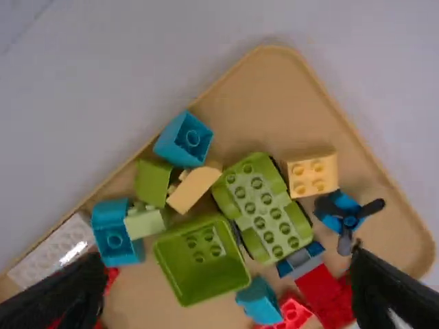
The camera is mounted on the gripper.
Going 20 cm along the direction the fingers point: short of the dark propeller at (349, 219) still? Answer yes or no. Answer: No
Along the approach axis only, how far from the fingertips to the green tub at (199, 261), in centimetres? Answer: About 10.0 cm along the axis.
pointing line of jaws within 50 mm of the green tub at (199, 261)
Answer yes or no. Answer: No
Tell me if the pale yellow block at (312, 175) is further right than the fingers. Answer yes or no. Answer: Yes
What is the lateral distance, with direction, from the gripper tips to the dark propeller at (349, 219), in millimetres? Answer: Best guess: 105 mm right.
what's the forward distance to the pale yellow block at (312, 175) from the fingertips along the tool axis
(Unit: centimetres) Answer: Still 12.9 cm.
